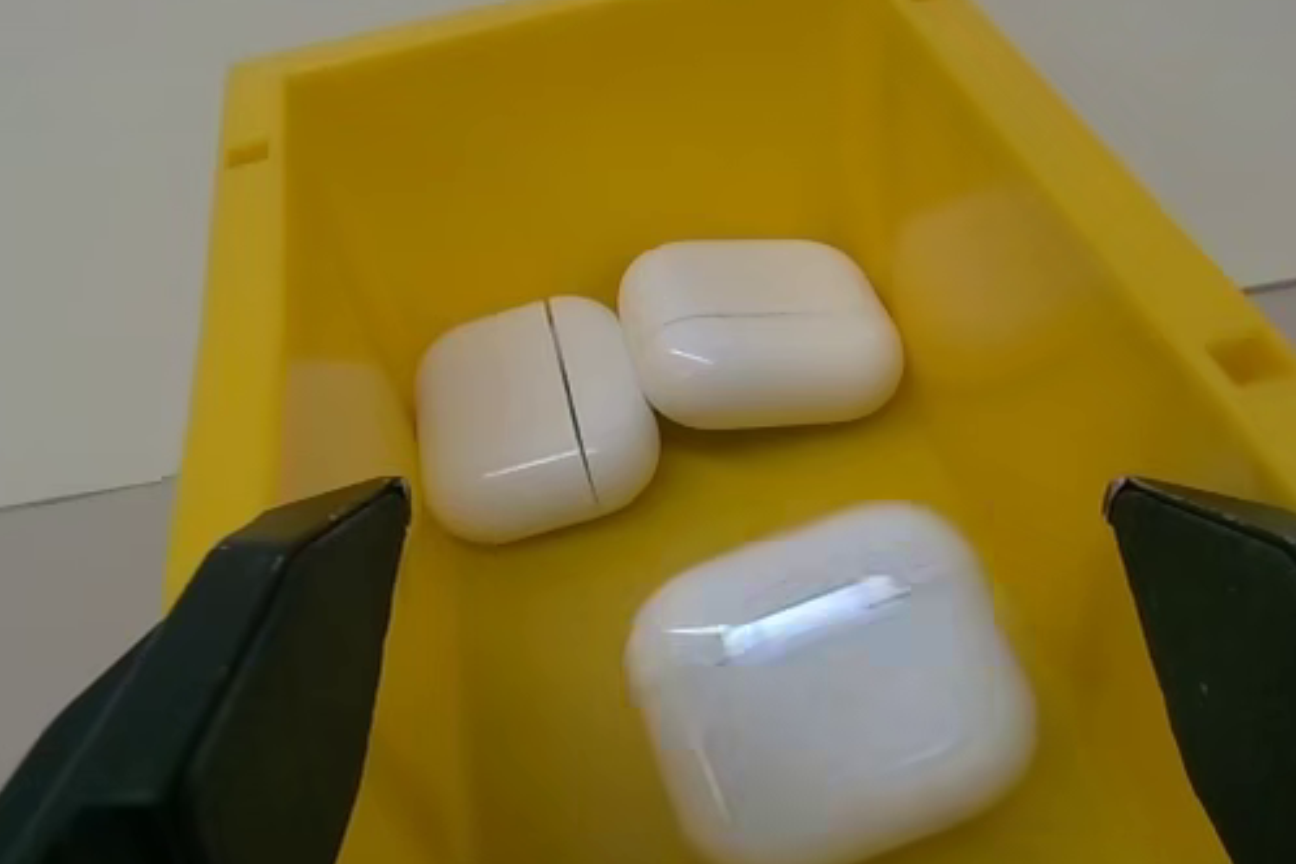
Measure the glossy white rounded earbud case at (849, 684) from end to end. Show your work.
Real size ≈ 5.1 cm
Opposite edges: (660, 757), (998, 628)
Apparent size = sqrt((998 - 660)^2 + (757 - 628)^2) = 362 px
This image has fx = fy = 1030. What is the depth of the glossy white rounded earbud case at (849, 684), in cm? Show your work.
Depth = focal length * real size / apparent size = 1030 * 5.1 / 362 = 14.5 cm
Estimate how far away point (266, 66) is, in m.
0.17
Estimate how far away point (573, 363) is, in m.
0.19
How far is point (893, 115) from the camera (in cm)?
17.0
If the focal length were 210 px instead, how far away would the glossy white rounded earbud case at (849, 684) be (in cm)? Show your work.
Depth = focal length * real size / apparent size = 210 * 5.1 / 362 = 3.0 cm
